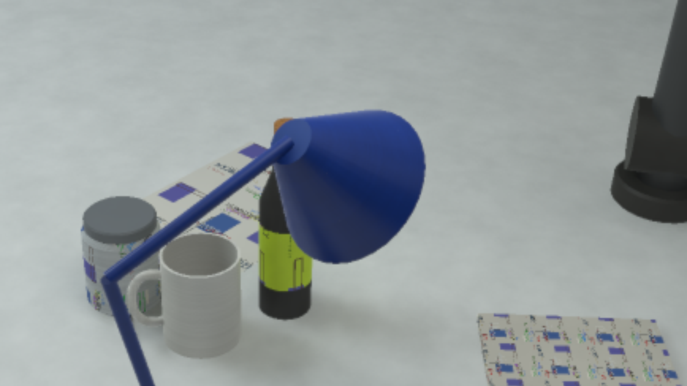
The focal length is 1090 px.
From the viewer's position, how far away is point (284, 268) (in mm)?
1186

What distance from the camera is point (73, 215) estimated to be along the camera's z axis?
1.387 meters

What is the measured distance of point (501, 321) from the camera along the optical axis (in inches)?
48.05

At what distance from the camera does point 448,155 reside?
1.566m

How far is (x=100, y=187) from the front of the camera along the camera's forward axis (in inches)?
57.07

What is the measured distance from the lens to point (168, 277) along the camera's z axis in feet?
3.665

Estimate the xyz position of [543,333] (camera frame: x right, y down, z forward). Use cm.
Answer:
(22.1, 15.5, 120.7)

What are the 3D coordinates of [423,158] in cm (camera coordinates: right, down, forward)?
(6.5, -2.8, 89.8)

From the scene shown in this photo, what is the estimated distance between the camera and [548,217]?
1.435 metres

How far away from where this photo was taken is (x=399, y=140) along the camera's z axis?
0.897 meters

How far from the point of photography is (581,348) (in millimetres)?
1186

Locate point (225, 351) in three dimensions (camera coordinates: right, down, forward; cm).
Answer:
(-12.7, 17.1, 116.7)
